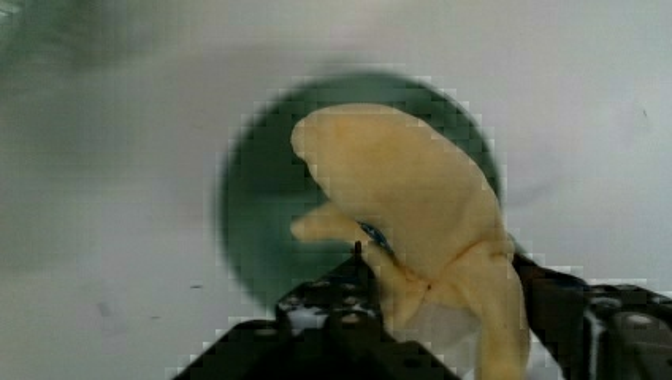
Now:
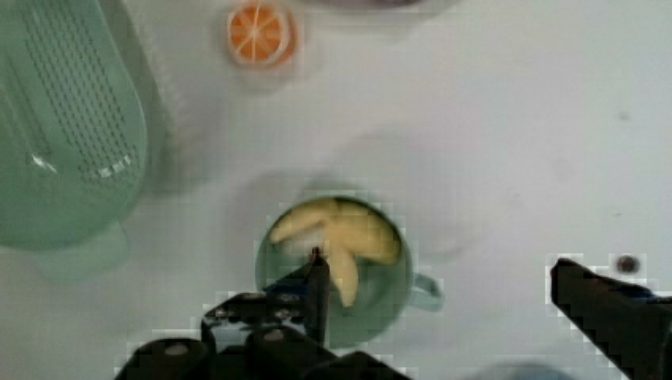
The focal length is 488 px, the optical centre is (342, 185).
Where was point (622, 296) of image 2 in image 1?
on the gripper
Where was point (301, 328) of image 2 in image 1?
on the gripper
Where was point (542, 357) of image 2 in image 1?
out of view
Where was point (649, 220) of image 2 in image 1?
out of view
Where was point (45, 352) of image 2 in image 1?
out of view
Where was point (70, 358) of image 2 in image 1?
out of view
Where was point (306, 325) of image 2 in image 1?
on the gripper
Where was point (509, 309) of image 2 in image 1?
out of view
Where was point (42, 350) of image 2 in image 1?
out of view
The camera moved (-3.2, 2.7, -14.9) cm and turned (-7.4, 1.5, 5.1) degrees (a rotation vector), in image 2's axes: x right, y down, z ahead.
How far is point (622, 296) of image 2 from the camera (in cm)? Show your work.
In image 1: it moves with the camera, so can't triangulate
Depth ≈ 13.1 cm
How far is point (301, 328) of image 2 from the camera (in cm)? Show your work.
In image 1: it moves with the camera, so can't triangulate
Depth ≈ 10.9 cm
